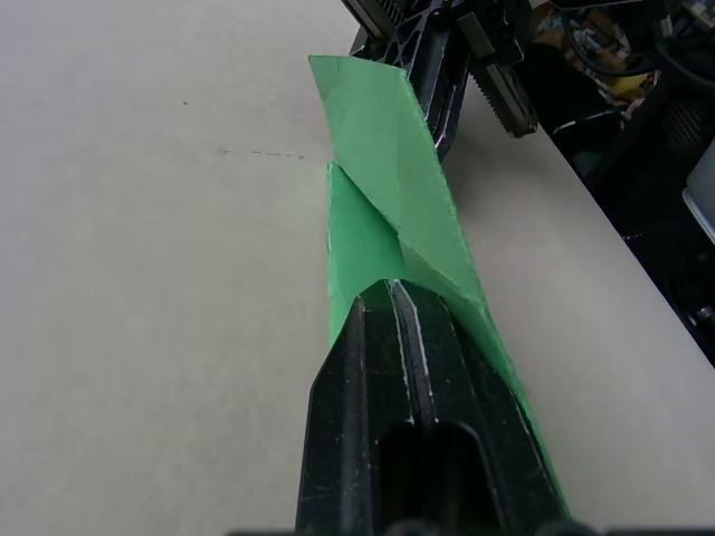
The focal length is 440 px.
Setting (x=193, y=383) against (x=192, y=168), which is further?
(x=192, y=168)

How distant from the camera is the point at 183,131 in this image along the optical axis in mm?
140

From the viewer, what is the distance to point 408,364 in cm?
6.4

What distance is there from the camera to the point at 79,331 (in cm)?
9.3

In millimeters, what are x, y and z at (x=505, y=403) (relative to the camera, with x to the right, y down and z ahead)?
(20, 19, 61)

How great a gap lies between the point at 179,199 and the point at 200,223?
0.01m

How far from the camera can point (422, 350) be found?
0.211 ft

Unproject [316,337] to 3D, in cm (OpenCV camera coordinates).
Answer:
(-1.0, 1.8, 11.1)

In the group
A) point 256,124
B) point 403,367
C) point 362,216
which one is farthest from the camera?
point 256,124

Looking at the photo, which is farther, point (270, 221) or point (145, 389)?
point (270, 221)

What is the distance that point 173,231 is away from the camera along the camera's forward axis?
0.12m

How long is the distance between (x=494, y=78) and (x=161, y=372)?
0.15 m

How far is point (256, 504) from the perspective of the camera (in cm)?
8.4

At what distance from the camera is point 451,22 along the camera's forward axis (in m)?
0.15

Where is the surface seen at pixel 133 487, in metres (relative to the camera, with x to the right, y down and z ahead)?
(-0.041, 0.040, 0.080)

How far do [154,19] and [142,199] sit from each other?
0.10 metres

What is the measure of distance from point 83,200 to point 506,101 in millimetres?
153

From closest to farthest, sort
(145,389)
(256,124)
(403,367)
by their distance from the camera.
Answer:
(403,367) → (145,389) → (256,124)

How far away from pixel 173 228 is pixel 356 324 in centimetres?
6.8

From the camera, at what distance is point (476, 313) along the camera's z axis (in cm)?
7.0

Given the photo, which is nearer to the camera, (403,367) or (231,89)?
(403,367)

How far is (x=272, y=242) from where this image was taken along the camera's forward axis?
12.5 centimetres

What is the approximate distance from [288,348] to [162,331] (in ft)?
0.09
